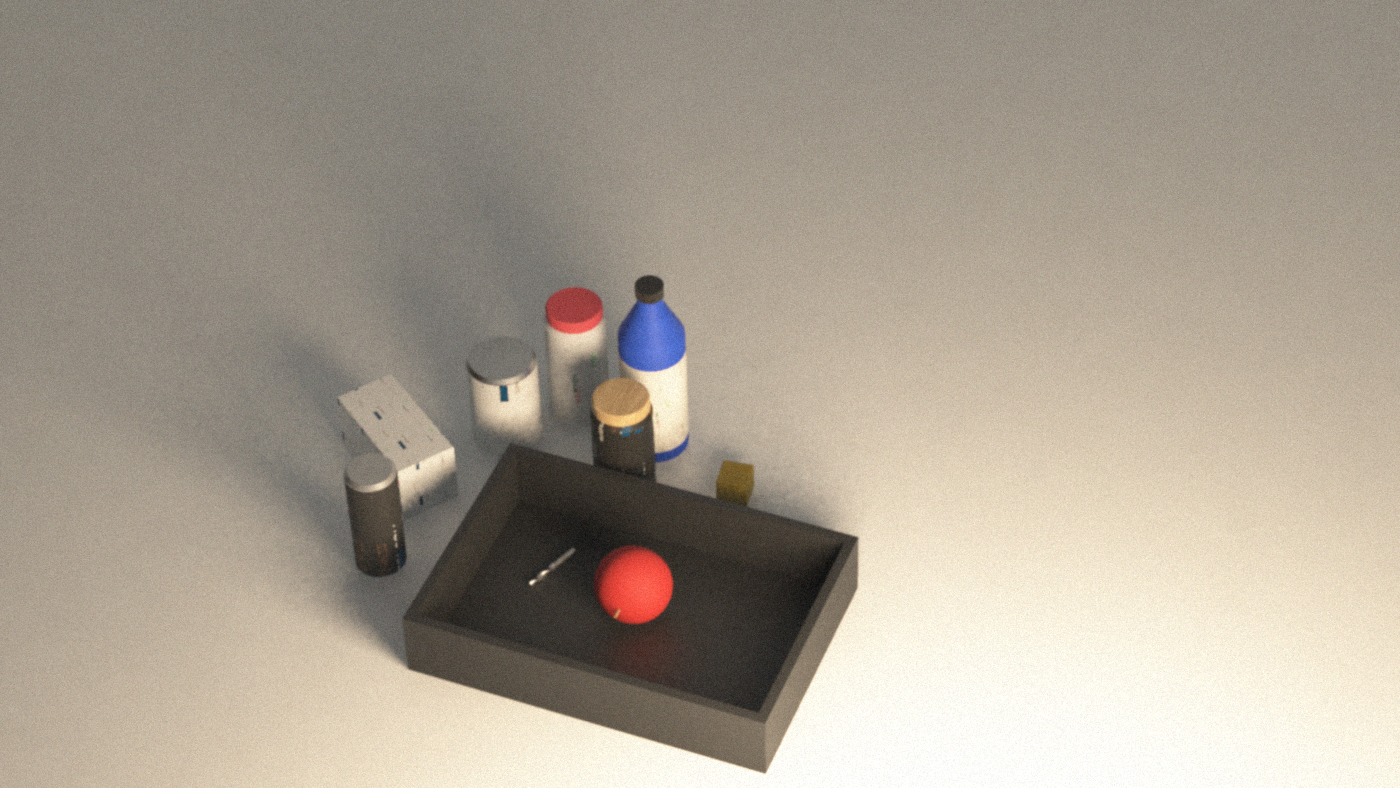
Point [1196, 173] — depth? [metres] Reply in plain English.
Point [1196, 173] sits about 3.94 m away.

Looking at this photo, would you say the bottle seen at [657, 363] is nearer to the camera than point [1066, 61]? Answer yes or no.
Yes.

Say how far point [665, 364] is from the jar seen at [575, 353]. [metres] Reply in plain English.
~0.11 m

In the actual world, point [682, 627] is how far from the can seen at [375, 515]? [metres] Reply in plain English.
Approximately 0.33 m.

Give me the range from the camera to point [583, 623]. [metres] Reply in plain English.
The depth is 3.46 m.

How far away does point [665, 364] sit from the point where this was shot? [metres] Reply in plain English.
3.53 m or so.

